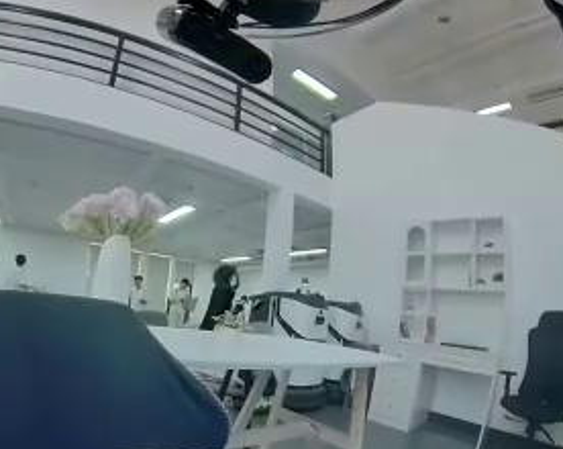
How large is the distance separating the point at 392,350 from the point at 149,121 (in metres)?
2.91

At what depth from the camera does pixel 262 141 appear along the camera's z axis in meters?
3.91

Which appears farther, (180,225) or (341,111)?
(341,111)

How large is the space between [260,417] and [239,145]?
2647 millimetres

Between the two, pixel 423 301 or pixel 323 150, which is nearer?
pixel 423 301

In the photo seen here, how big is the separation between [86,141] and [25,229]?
122.79 inches

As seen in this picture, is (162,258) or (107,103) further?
(162,258)

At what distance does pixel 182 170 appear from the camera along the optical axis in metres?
3.79

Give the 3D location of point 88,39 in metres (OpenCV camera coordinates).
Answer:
(-1.668, -1.962, 2.561)

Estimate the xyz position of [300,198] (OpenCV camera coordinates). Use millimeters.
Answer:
(237, -311, 4035)

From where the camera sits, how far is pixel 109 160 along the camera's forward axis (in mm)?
3281

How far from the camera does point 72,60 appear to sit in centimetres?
243.7

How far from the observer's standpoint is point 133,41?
9.458 ft

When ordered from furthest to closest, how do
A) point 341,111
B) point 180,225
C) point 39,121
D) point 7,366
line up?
point 341,111 → point 180,225 → point 39,121 → point 7,366

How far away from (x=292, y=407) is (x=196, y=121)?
9.180 feet

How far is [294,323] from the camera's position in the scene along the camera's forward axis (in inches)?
103.21

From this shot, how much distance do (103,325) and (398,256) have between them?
11.270ft

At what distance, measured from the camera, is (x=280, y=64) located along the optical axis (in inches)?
212.82

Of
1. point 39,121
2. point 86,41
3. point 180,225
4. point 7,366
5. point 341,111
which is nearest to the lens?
point 7,366

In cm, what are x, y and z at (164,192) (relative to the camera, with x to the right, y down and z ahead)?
(-165.5, -51.8, 436.3)

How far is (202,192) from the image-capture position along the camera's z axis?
444.8 centimetres

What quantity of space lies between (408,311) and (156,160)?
308.5cm

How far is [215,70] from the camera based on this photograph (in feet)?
11.58
